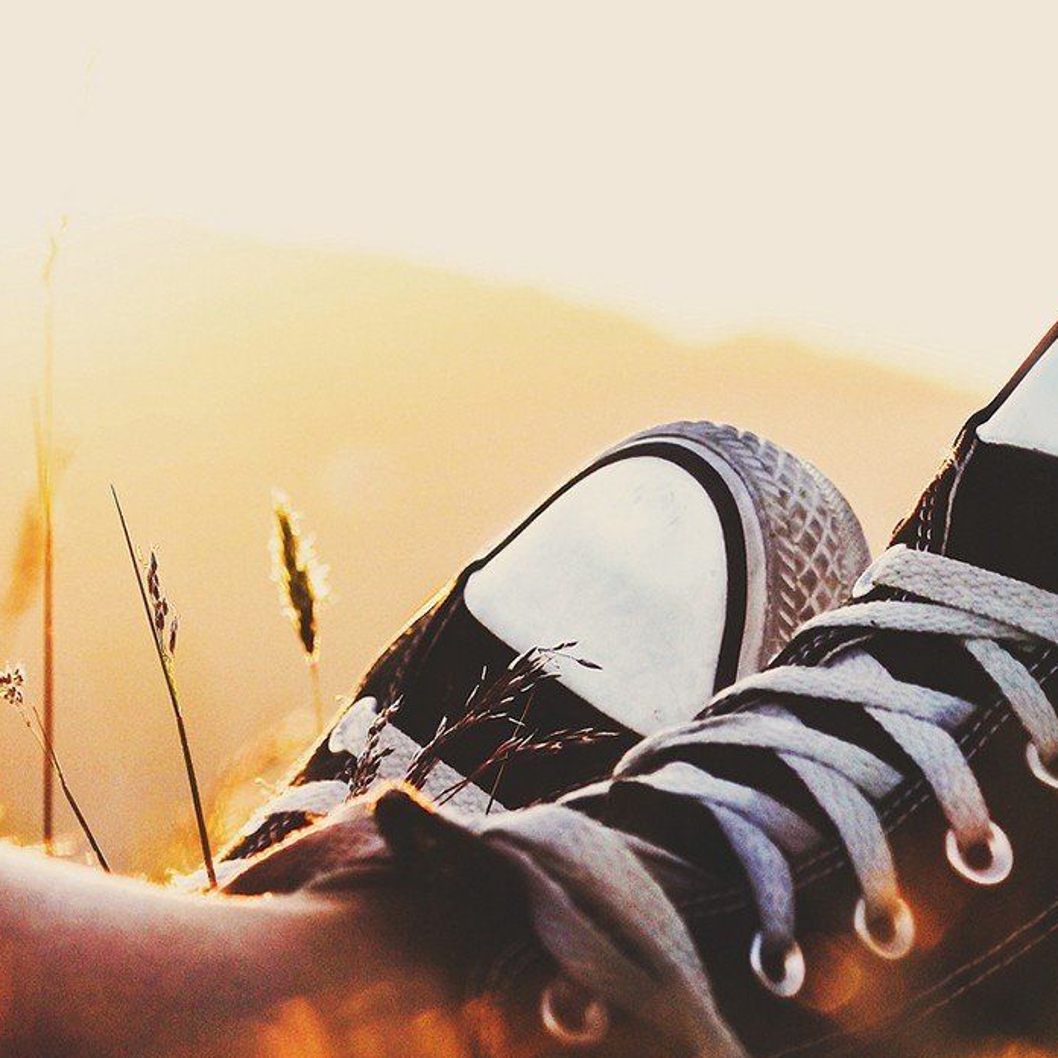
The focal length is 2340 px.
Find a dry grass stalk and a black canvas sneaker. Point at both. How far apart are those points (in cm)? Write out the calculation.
Dry grass stalk: at (46, 540), depth ≈ 51.1 cm
Black canvas sneaker: at (1004, 759), depth ≈ 45.9 cm
Offset in the image plane ≈ 20.7 cm
Depth offset = 51.1 − 45.9 = 5.2 cm
Straight-line distance = √(offset in the image plane² + depth offset²) = √(20.7² + 5.2²) = 21.3 cm
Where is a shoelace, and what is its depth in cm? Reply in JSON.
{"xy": [768, 835], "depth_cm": 42.1}
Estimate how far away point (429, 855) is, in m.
0.36
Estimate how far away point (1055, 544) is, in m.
0.51
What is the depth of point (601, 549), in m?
0.62
